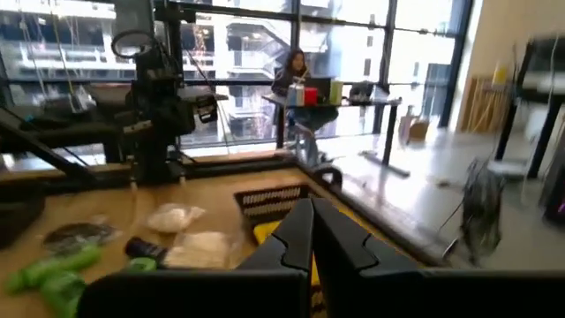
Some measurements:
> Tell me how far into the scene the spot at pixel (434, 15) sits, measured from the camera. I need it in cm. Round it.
Around 433 cm
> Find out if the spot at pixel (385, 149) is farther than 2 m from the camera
Yes
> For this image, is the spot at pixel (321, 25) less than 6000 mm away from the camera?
Yes
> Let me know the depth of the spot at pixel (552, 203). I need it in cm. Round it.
Around 223 cm
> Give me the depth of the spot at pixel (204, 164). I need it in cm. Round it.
Around 78 cm
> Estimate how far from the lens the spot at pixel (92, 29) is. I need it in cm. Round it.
Around 296 cm
